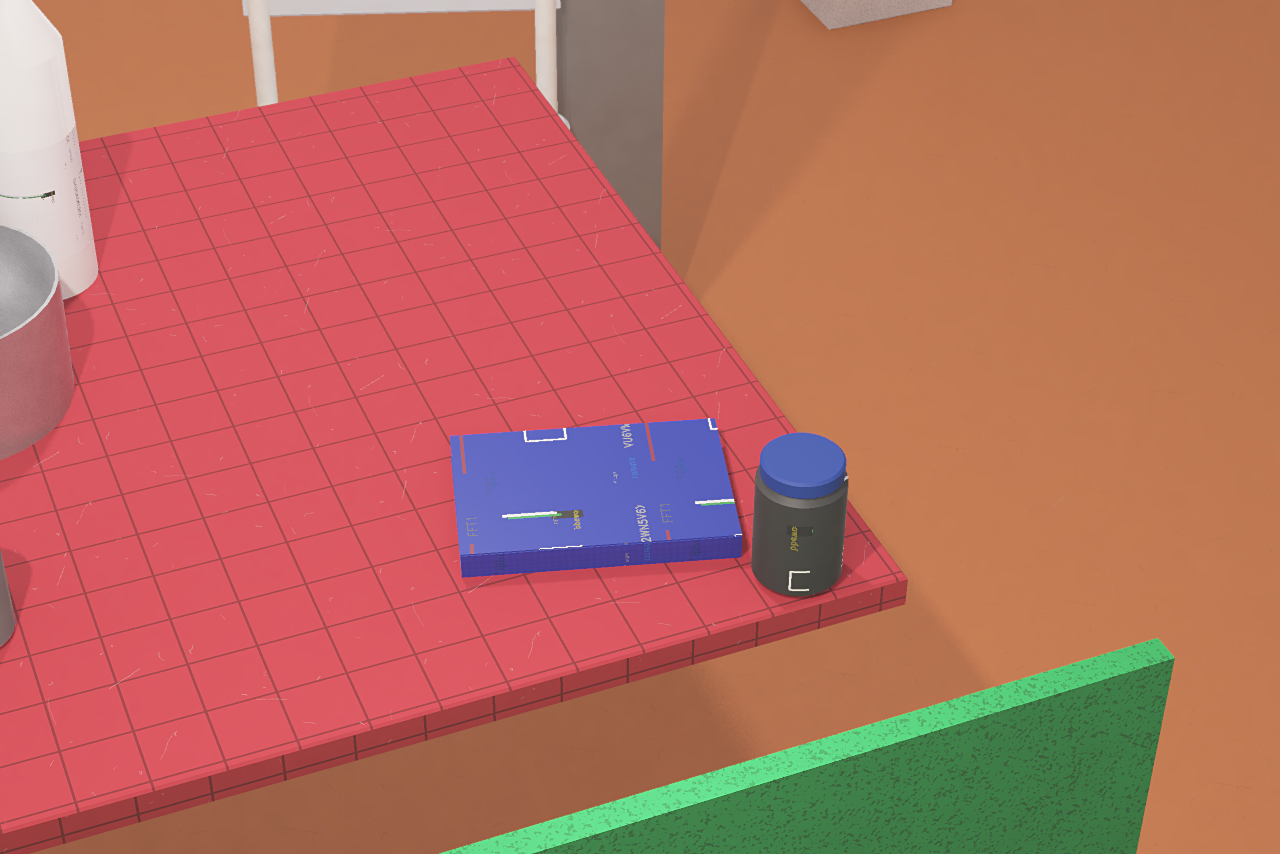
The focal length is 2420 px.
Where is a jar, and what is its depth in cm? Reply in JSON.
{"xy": [799, 514], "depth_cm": 178.0}
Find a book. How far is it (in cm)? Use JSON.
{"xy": [592, 498], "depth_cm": 189.3}
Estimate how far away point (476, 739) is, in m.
3.023
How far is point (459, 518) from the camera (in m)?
1.873
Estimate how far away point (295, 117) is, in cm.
238.9
